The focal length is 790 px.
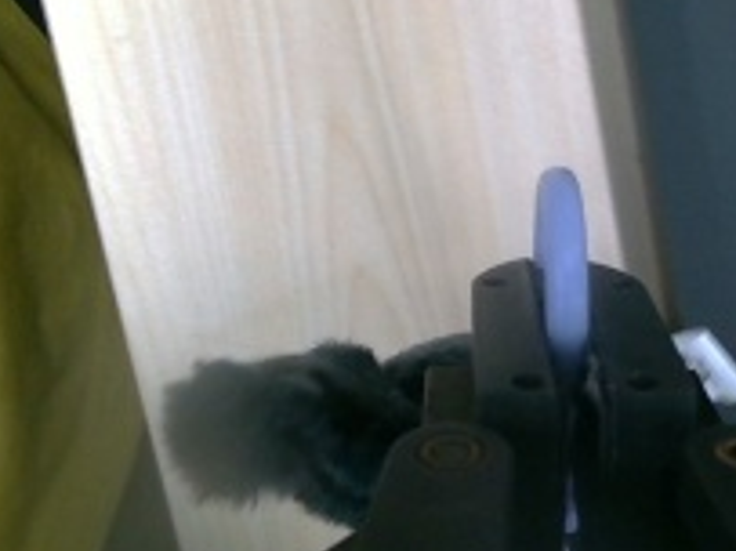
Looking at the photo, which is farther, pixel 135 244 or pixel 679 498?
pixel 135 244

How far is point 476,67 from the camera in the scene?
0.20 meters

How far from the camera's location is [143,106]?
22.4 cm

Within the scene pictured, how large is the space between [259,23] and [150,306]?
0.09 metres

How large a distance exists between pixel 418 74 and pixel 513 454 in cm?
15.3

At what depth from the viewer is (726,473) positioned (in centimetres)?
6.5

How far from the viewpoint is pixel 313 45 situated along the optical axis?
0.21m

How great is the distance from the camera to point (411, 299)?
218 mm

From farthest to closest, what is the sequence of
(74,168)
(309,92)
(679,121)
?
(74,168) → (309,92) → (679,121)

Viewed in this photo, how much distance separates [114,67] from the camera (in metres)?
0.22

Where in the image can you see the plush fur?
[284, 425]

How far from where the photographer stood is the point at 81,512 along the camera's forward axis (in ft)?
1.02

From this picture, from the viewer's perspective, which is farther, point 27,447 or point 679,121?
point 27,447

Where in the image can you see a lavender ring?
[556,259]

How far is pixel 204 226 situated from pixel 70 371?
10.4 cm

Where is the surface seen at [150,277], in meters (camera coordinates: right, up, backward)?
(-0.060, -0.001, -0.233)

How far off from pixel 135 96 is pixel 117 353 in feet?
0.36

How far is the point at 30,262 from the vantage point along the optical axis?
283 millimetres

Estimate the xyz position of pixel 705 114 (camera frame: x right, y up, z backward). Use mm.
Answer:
(86, 41, -192)
